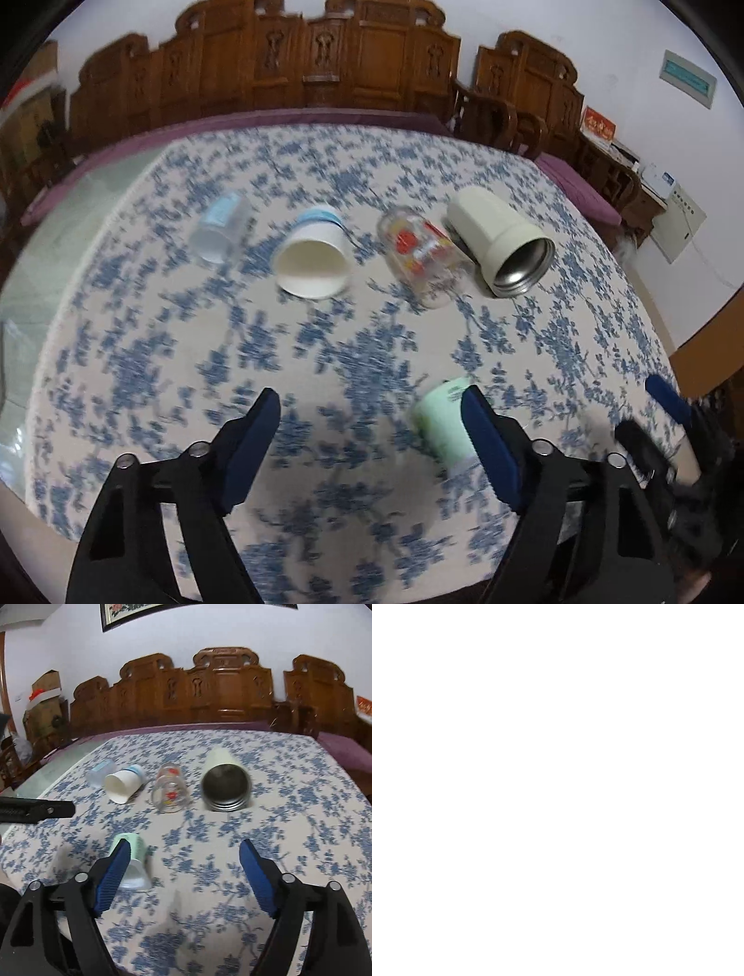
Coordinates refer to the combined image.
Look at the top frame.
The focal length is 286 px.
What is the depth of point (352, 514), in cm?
17.2
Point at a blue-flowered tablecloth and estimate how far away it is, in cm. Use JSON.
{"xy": [326, 372], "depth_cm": 23.4}
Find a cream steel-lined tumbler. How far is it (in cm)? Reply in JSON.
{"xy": [502, 243], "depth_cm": 26.2}
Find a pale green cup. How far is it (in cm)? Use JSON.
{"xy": [442, 423], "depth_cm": 17.7}
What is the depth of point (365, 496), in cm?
18.1
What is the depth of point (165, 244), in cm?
29.4
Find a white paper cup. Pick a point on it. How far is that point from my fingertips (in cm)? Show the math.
Where the fingertips would meet: pixel (370, 390), depth: about 13.1 cm
White paper cup: pixel (314, 261), depth: about 24.7 cm
Ahead = object depth - fingertip depth = 24.7 - 13.1 = 11.6 cm
Right of the fingertips: about -5.0 cm
Down from the fingertips: about -8.4 cm
Distance = sqrt(ahead^2 + right^2 + down^2) = sqrt(11.6^2 + (-5.0)^2 + (-8.4)^2) = 15.2 cm
